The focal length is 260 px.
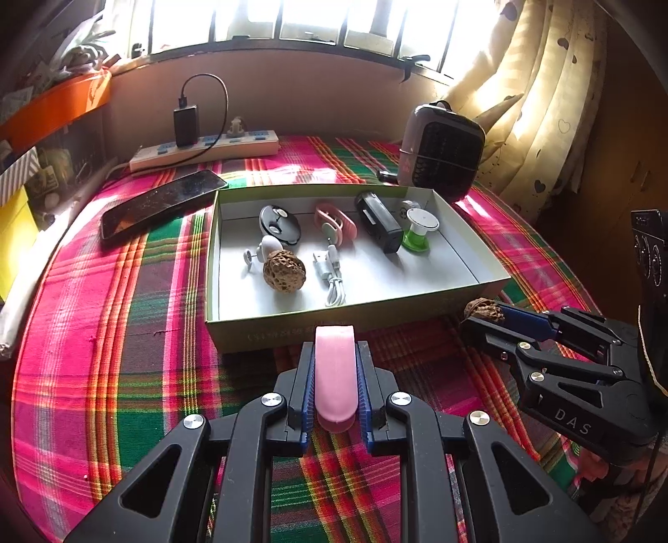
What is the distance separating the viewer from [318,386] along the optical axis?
0.097 meters

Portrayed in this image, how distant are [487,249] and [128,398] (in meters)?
0.314

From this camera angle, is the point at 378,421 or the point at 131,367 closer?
the point at 378,421

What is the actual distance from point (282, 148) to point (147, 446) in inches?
17.63

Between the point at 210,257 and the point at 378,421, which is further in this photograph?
the point at 210,257

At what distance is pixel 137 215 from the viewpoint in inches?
8.24

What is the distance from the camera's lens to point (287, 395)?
0.273 feet

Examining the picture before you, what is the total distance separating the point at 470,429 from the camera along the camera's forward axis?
6.0 cm

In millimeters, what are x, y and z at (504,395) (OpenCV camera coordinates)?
(130, 86, 153)

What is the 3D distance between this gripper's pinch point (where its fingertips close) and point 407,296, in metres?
0.057

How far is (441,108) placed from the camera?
0.839 feet

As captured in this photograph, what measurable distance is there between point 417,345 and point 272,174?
0.907 ft

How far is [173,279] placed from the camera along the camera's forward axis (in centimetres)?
17.9

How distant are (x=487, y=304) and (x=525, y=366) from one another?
60 millimetres

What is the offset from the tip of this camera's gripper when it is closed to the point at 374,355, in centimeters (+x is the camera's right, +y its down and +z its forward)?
(2.7, 1.3, 3.5)

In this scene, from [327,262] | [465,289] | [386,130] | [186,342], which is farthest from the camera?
[386,130]

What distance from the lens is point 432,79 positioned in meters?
0.469

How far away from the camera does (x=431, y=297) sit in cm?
16.4

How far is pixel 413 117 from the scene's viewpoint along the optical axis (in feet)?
0.880

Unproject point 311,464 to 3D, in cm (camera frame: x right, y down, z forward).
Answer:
(-1.3, 9.6, 11.3)

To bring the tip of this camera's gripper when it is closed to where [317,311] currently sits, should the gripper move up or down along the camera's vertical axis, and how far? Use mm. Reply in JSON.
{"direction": "up", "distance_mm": 20}

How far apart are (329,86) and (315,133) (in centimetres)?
11.6

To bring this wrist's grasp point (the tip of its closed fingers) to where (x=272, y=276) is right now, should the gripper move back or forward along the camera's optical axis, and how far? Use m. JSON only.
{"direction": "forward", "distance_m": 0.037}

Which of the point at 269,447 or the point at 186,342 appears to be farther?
the point at 186,342

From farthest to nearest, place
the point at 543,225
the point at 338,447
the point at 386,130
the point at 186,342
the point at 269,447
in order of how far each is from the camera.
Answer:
the point at 543,225
the point at 386,130
the point at 186,342
the point at 338,447
the point at 269,447

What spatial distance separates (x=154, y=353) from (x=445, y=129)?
376mm

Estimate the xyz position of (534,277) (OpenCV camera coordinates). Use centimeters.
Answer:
(26.4, -0.9, 26.6)
